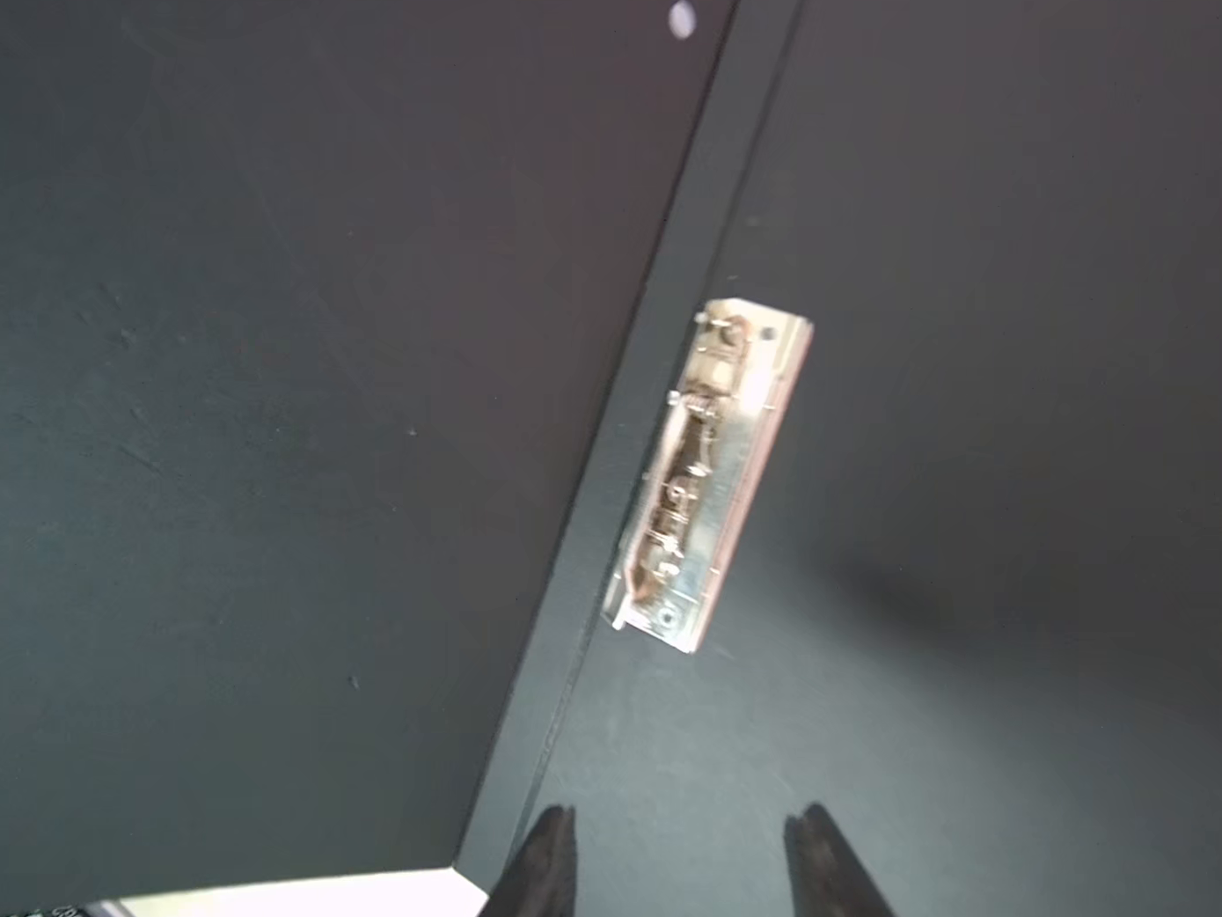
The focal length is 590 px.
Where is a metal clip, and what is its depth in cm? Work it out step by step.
Pixel: (708, 476)
Endpoints: (648, 635), (761, 305)
Apparent size = sqrt((761 - 648)^2 + (635 - 305)^2) = 349 px
Physical size ≈ 9.8 cm
Distance from the camera = focal length * physical size / apparent size = 590 * 9.8 / 349 = 16.6 cm
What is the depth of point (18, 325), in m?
0.106
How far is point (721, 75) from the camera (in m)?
0.176
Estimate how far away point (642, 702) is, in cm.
18.3
